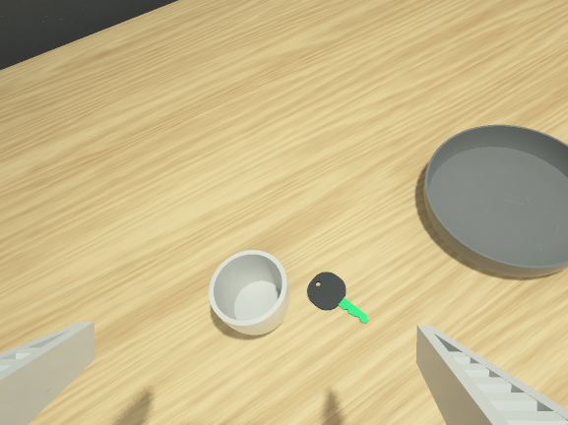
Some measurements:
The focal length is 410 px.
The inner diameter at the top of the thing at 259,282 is 5 centimeters.
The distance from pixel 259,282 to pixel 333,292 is 6 centimeters.
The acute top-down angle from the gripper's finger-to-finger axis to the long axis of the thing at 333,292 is 40°.
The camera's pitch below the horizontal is 57°.
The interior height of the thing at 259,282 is 4 centimeters.
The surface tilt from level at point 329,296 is 0°.
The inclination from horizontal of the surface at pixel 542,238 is 0°.
